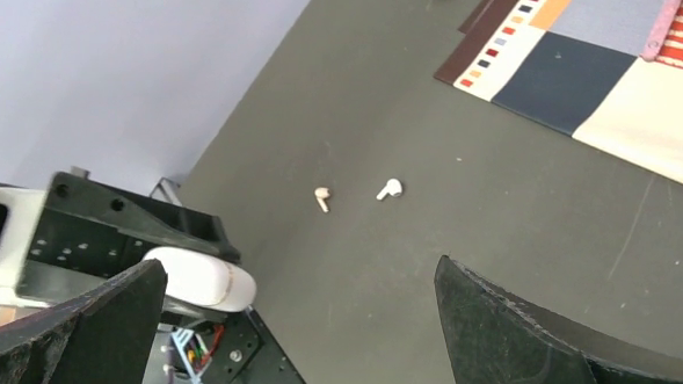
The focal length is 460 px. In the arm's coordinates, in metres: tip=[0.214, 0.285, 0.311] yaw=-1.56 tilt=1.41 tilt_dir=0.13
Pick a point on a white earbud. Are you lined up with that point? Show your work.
White earbud: pixel (393, 189)
Where the gripper would land if it went straight down: (524, 375)
Offset right in the picture ~ -0.091 m
Offset up in the picture ~ 0.199 m
Picture right, in the arm's axes = (cos(yaw), sin(yaw)) = (cos(-1.56), sin(-1.56)) = (0.011, -1.000)
Picture up, in the arm's axes = (-sin(yaw), cos(yaw)) = (1.000, 0.011)
Move = offset right * picture right + offset up * picture up = -0.091 * (0.011, -1.000) + 0.199 * (1.000, 0.011) = (0.198, 0.093) m
New position = tip + move = (0.214, 0.285) + (0.198, 0.093) = (0.412, 0.378) m
Distance to move = sqrt(0.198**2 + 0.093**2) = 0.219 m
Lined up (within 0.02 m)? 0.219 >= 0.02, so no
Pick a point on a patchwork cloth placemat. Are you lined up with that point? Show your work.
Patchwork cloth placemat: pixel (571, 44)
Where the gripper would land if it went straight down: (524, 375)
Offset right in the picture ~ 0.109 m
Offset up in the picture ~ 0.290 m
Picture right, in the arm's axes = (cos(yaw), sin(yaw)) = (cos(-1.56), sin(-1.56)) = (0.011, -1.000)
Picture up, in the arm's axes = (-sin(yaw), cos(yaw)) = (1.000, 0.011)
Move = offset right * picture right + offset up * picture up = 0.109 * (0.011, -1.000) + 0.290 * (1.000, 0.011) = (0.291, -0.106) m
New position = tip + move = (0.214, 0.285) + (0.291, -0.106) = (0.505, 0.179) m
Distance to move = sqrt(0.291**2 + (-0.106)**2) = 0.310 m
Lined up (within 0.02 m)? 0.310 >= 0.02, so no
